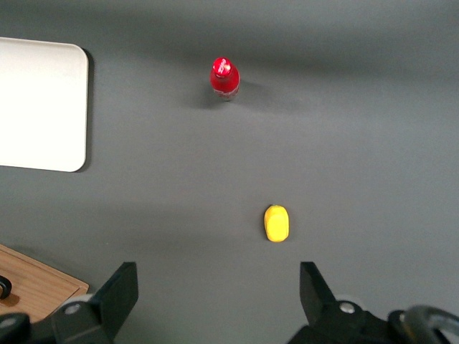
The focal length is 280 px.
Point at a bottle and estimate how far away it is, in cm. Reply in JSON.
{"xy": [225, 79], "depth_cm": 42.4}
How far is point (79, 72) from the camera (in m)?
0.573
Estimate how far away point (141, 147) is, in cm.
59.4
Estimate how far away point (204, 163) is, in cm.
59.6
